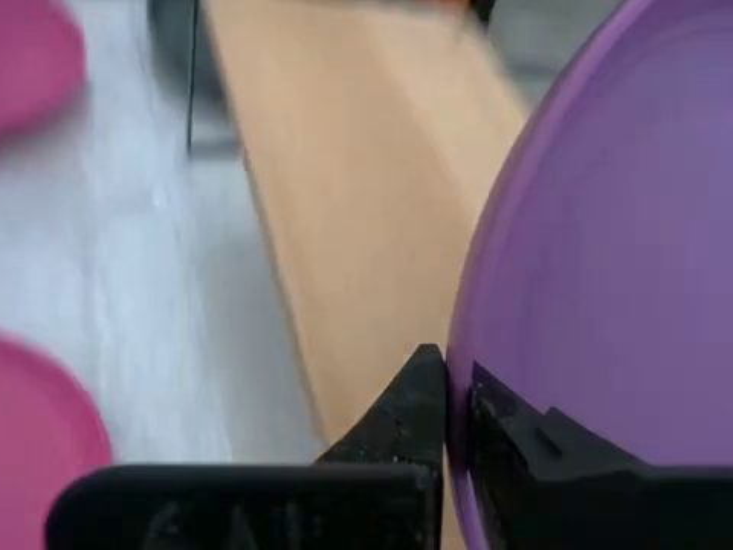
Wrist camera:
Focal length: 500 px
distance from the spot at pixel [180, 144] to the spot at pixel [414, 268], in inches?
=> 10.4
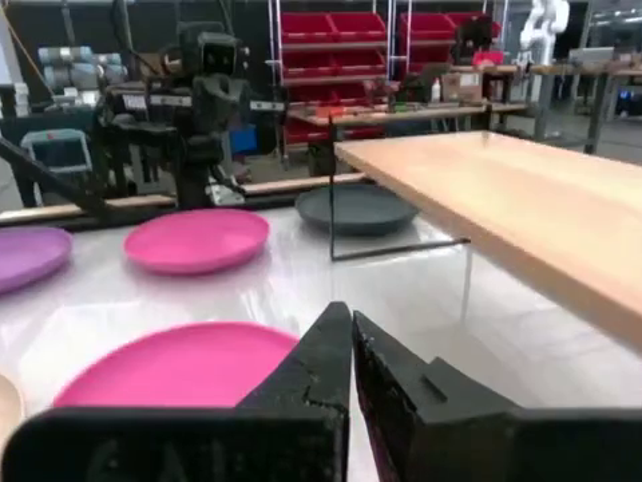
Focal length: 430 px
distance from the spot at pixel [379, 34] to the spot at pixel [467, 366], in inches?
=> 175.3
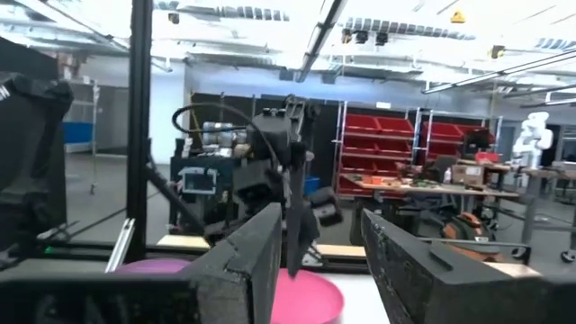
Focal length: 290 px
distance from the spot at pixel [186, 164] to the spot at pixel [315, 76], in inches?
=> 122.6
